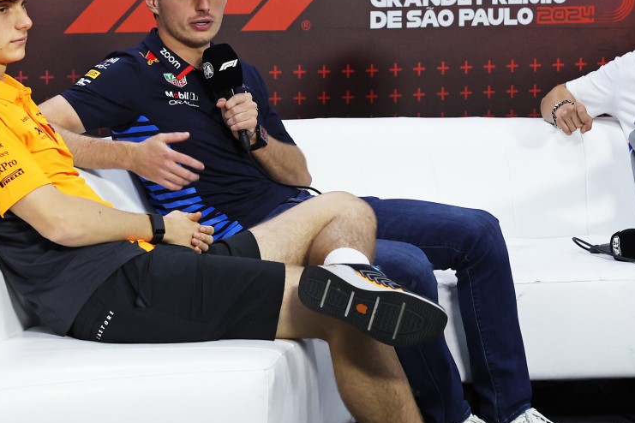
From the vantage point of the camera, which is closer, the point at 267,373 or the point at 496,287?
the point at 267,373

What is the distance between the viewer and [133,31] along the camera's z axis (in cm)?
432

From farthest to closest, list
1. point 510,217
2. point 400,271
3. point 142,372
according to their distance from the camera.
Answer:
1. point 510,217
2. point 400,271
3. point 142,372

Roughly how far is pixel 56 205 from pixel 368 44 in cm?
216

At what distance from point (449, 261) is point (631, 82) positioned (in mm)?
998

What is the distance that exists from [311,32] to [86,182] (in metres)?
1.81

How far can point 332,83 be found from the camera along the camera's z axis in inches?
173

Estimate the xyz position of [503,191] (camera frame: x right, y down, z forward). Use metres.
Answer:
(0.52, -0.06, 3.61)

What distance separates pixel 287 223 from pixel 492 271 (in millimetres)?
506

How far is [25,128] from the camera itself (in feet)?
8.19

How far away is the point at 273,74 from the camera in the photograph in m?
4.37

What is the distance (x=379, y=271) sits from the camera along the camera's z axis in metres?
2.46

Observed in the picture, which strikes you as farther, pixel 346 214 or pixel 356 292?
pixel 346 214

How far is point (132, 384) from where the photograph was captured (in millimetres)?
2254

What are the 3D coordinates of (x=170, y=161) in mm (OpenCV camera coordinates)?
(-319, -110, 2880)

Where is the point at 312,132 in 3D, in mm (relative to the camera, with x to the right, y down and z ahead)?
(-14, -219, 3622)

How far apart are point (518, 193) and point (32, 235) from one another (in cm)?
157

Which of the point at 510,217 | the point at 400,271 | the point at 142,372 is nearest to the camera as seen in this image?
the point at 142,372

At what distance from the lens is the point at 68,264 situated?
248 cm

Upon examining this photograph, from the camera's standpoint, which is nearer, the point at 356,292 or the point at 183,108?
the point at 356,292

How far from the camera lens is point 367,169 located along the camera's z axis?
11.8 ft

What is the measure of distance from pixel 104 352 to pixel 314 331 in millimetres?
384

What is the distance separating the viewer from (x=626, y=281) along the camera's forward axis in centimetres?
307
